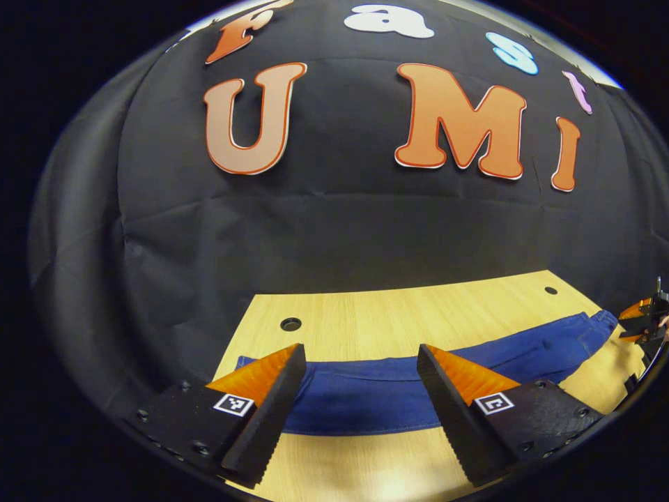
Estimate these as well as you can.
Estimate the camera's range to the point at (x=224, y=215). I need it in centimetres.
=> approximately 57.5 centimetres
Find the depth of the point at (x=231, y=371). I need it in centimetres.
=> approximately 39.5 centimetres
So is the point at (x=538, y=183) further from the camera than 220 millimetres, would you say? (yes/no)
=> yes
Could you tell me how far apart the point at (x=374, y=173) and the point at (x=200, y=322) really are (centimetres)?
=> approximately 71.4 centimetres
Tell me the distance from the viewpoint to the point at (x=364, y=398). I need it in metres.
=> approximately 0.313 metres
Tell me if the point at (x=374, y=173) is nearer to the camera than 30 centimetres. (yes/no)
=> no
